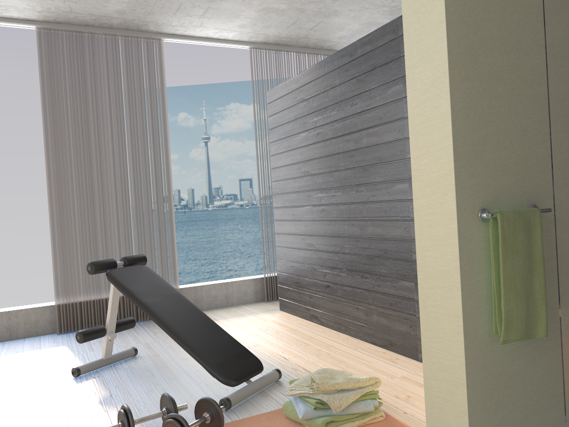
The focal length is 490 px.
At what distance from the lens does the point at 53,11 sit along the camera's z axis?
412cm

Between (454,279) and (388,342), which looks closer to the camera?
(454,279)

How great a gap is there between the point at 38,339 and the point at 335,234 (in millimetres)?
2729

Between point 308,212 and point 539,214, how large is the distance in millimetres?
2652

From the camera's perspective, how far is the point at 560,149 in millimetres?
1264

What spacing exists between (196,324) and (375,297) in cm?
126

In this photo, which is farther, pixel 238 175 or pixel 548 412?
pixel 238 175

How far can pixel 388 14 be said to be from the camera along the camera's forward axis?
4.65m

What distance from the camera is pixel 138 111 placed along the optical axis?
15.5 ft

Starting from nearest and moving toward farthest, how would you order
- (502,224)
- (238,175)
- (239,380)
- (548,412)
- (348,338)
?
1. (502,224)
2. (548,412)
3. (239,380)
4. (348,338)
5. (238,175)

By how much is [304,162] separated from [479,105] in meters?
2.65

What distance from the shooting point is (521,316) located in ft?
5.20

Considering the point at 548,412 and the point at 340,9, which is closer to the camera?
the point at 548,412

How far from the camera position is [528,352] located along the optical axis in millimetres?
1697

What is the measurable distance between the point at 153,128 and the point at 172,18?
3.41 feet

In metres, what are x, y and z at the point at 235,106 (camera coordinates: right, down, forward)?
(-3.37, -7.41, 34.14)

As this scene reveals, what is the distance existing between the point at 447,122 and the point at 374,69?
185 cm

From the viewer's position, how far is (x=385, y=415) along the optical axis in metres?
2.34

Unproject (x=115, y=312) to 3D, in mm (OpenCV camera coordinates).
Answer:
(-1140, 668, 3321)

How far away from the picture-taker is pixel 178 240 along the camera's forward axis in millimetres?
34590

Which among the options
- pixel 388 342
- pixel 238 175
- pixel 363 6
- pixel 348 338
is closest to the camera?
pixel 388 342

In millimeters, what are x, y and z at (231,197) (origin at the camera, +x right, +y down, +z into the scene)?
(-3692, -1102, 34284)

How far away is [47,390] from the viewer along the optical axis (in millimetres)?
2973
